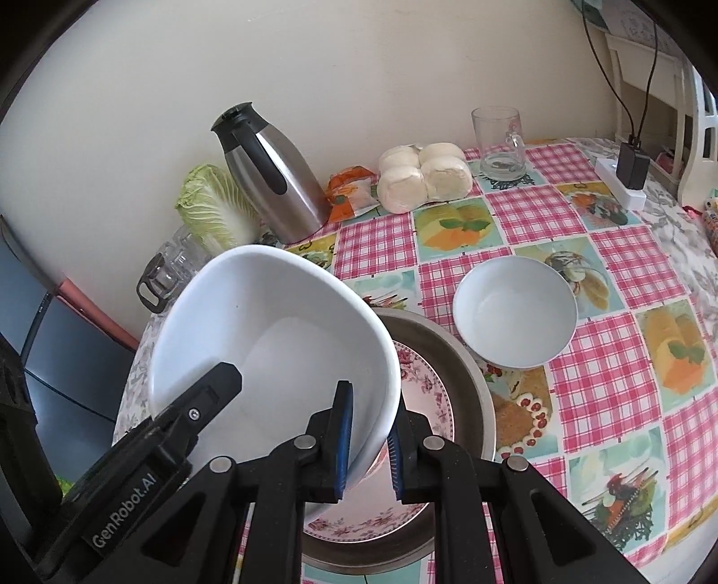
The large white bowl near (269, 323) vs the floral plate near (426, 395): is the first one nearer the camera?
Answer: yes
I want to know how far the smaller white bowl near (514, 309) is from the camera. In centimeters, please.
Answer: approx. 23.5 cm
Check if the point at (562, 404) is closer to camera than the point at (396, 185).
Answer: yes
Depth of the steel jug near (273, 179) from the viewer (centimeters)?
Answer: approx. 34.7 cm
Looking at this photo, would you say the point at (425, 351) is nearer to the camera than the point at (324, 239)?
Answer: yes
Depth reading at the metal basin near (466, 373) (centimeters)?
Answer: approx. 19.0 cm
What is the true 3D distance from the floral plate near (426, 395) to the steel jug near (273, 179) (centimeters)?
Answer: approx. 34.4 cm
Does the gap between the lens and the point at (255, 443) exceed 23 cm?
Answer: no
